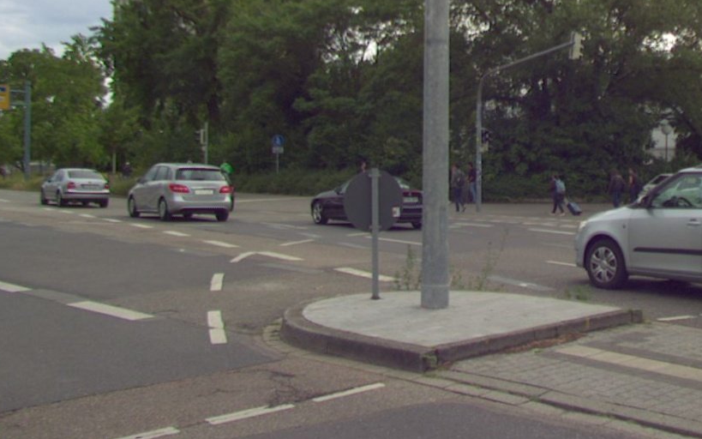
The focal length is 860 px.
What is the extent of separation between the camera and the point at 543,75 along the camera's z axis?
35687mm

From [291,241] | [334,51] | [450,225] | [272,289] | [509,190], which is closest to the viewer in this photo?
[450,225]

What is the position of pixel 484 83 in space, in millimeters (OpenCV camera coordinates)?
(6239, -6149, 39182)

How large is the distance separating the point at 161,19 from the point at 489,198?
32.4 m

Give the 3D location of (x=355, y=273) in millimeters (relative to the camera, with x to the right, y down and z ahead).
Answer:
(85, 727, 12226)

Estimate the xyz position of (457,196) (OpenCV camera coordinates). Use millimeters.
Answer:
(4011, -810, 31953)

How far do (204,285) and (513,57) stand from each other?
28.7 meters

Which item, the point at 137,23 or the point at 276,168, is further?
the point at 137,23

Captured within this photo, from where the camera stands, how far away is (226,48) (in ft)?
164

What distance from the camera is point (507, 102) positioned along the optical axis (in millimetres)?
42810

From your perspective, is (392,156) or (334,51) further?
(334,51)

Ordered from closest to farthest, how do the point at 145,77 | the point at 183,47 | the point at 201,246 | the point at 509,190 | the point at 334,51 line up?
the point at 201,246 < the point at 509,190 < the point at 334,51 < the point at 183,47 < the point at 145,77

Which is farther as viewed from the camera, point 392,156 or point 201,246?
point 392,156

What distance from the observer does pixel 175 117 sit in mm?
74672

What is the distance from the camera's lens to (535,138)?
38389mm

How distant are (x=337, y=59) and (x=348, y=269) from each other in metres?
32.3

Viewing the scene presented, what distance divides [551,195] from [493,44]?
23.8 ft

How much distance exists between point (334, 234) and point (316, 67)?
26.0 m

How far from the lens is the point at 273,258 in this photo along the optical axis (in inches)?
567

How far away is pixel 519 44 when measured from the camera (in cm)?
3917

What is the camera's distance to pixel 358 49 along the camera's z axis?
45125 mm

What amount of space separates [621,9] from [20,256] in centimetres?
3210

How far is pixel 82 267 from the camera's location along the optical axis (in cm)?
1384
